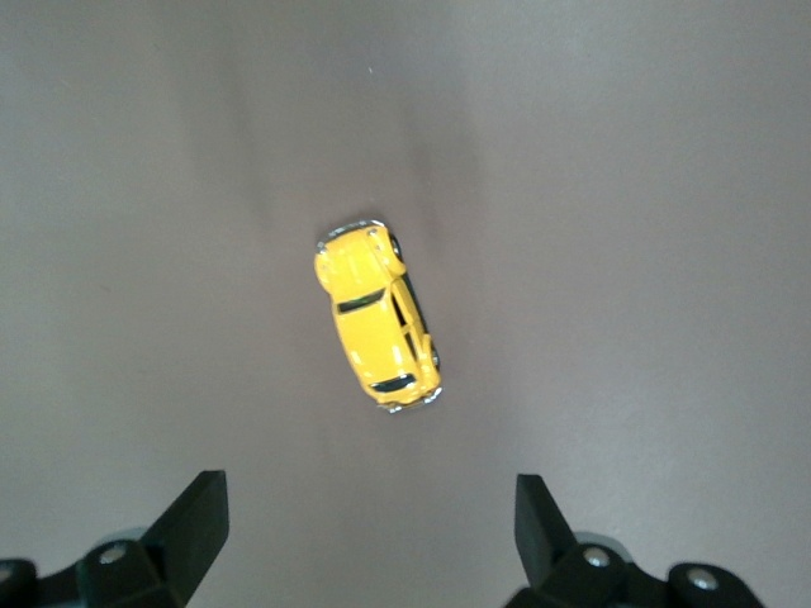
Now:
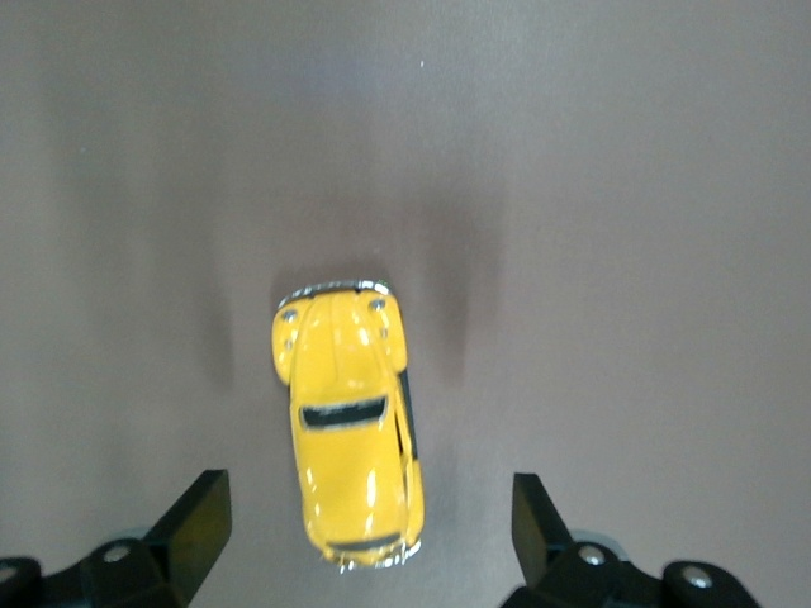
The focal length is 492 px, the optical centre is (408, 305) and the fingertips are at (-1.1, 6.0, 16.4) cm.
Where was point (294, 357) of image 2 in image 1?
[330, 275]
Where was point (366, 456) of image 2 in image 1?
[378, 325]
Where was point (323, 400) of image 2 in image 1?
[349, 297]
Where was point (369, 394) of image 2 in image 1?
[374, 289]
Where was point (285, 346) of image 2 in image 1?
[324, 269]
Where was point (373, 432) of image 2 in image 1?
[379, 310]
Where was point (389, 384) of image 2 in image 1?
[387, 281]
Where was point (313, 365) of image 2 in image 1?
[341, 279]
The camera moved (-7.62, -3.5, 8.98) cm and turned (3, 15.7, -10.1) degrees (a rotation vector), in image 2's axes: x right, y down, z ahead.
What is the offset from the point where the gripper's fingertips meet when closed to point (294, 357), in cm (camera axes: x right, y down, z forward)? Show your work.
Match in image 1: (330, 275)
Lens distortion: small
With the camera's turn undone = (330, 275) rotated by (-3, -15.7, 10.1) degrees = (188, 273)
Parallax in x = 188 - 294 = -106 px
Pixels from centre = 188 - 408 = -220 px
Depth = (focal length × move right - pixels from centre × move ahead) / parallax = (492 × (-7.62) - (-220) × 8.98) / (-106) = (-3749.04 - (-1975.6)) / (-106) = -1773.44 / (-106) = 16.7 cm
Right of the camera = (x - centre x) × depth / focal length = (294 - 408) × 16.7 / 492 = -3.9 cm
Down from the camera = (y - centre y) × depth / focal length = (357 - 305) × 16.7 / 492 = 1.8 cm
From the fingertips = (right, down, depth) - fingertips = (-3.9, 1.8, 16.7) - (-1.1, 6.0, 16.4) = (-2.8, -4.2, 0.3) cm
Between the fingers? no
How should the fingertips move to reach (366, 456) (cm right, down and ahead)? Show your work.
Match in image 1: (378, 325)
Lens distortion: small
With the camera's turn undone = (378, 325) rotated by (-3, -15.7, 10.1) degrees = (231, 334)
Parallax in x = 231 - 366 = -135 px
Pixels from centre = 231 - 408 = -177 px
Depth = (focal length × move right - pixels from centre × move ahead) / parallax = (492 × (-7.62) - (-177) × 8.98) / (-135) = (-3749.04 - (-1589.46)) / (-135) = -2159.58 / (-135) = 16.0 cm
Right of the camera = (x - centre x) × depth / focal length = (366 - 408) × 16.0 / 492 = -1.4 cm
Down from the camera = (y - centre y) × depth / focal length = (456 - 305) × 16.0 / 492 = 4.9 cm
From the fingertips = (right, down, depth) - fingertips = (-1.4, 4.9, 16.0) - (-1.1, 6.0, 16.4) = (-0.3, -1.1, -0.4) cm
Between the fingers? maybe
